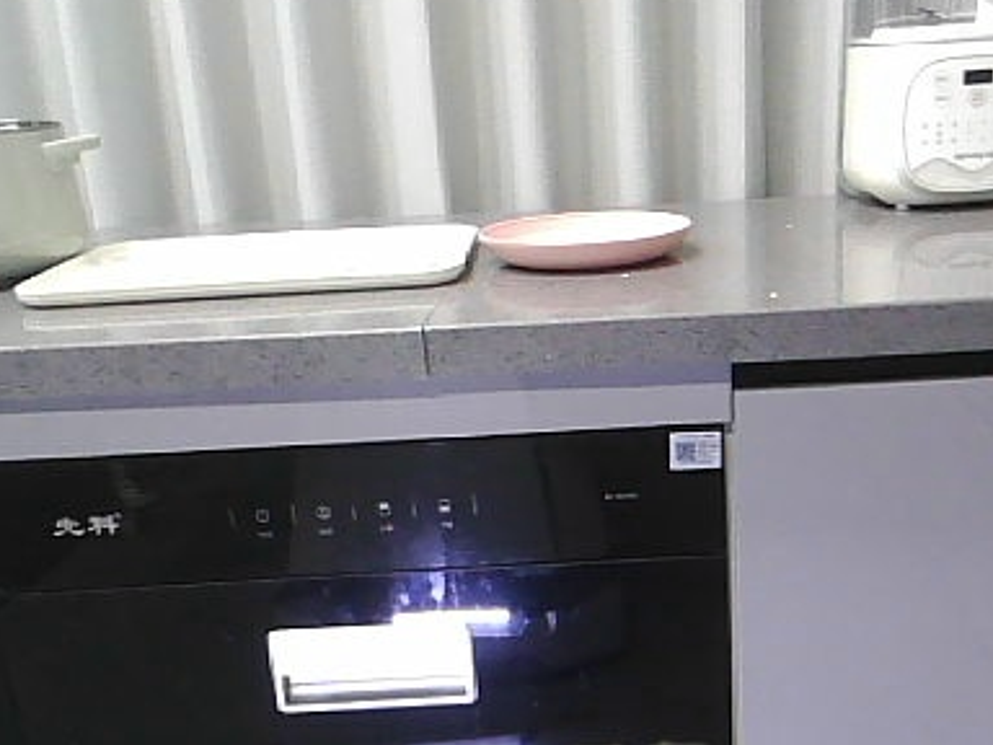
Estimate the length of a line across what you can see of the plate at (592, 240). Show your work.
True size ≈ 17.4 cm
Opposite edges: (485, 245), (684, 236)
Size in the image = √((684 - 485)² + (245 - 236)²) = 199 px
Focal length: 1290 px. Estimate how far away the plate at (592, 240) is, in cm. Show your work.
Depth = focal length × true size / size in the image = 1290 × 17.4 / 199 = 112.8 cm
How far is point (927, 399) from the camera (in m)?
0.970
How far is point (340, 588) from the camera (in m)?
1.025
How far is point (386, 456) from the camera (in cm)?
98.4
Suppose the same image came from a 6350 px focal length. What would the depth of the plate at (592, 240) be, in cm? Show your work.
Depth = focal length × true size / size in the image = 6350 × 17.4 / 199 = 555.2 cm
